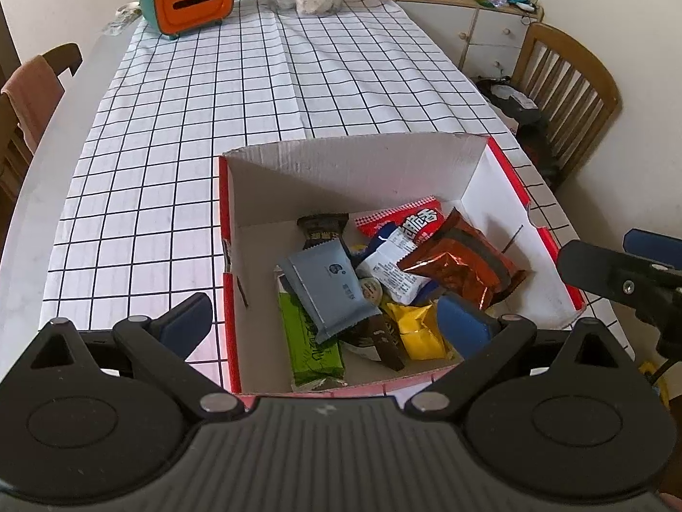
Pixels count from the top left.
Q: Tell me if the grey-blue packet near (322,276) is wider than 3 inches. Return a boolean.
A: False
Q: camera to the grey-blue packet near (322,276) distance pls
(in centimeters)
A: 31.6 centimeters.
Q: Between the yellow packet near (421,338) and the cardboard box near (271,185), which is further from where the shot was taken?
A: The cardboard box.
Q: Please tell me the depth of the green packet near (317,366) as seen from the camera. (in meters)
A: 0.285 meters.
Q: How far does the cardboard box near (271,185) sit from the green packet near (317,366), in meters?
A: 0.178 meters.
